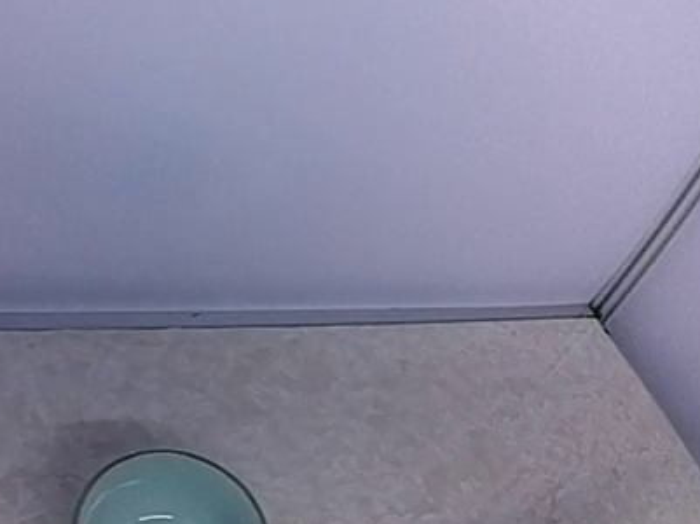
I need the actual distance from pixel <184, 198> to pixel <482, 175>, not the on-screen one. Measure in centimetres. They're about 30.1 centimetres apart.
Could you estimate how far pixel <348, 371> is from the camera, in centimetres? I'd say 58.3 centimetres.
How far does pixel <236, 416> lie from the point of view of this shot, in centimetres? 49.0 centimetres from the camera.
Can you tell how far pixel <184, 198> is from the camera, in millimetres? Maybe 491 millimetres.
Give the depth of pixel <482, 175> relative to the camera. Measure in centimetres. Estimated at 61.9 centimetres.
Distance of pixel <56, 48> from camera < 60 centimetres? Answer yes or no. yes
